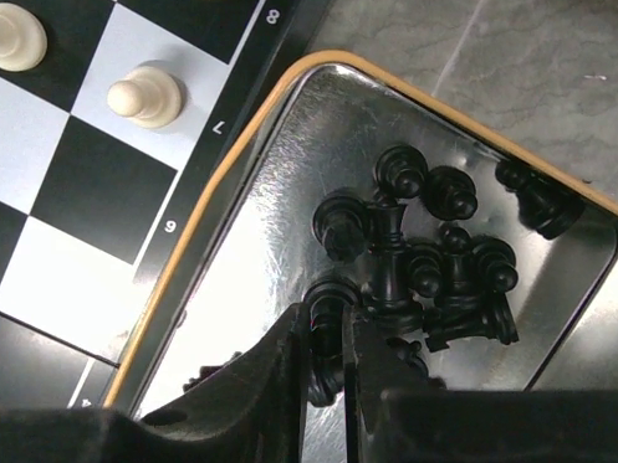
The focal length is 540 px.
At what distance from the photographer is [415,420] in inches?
1.30

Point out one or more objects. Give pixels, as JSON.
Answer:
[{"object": "tan-rimmed tin", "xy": [216, 193]}]

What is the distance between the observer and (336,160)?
0.537ft

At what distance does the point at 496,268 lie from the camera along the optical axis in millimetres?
154

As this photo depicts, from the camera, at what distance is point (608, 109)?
15.8 centimetres

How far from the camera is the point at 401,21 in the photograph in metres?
0.155

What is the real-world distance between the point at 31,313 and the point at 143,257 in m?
0.039

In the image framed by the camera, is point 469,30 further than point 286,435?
Yes

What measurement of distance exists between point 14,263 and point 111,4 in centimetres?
7.8

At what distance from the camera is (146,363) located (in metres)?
0.174

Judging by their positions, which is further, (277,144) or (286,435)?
(277,144)

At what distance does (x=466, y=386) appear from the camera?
17.9cm

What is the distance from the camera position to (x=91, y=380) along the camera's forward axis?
0.555 feet

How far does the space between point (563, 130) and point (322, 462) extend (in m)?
0.138

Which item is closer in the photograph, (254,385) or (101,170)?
(254,385)

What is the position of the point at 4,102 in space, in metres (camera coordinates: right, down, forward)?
(-0.080, -0.034, 0.149)

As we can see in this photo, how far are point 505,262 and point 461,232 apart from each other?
0.051 feet

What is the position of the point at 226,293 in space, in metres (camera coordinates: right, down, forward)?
(-0.026, 0.020, 0.175)
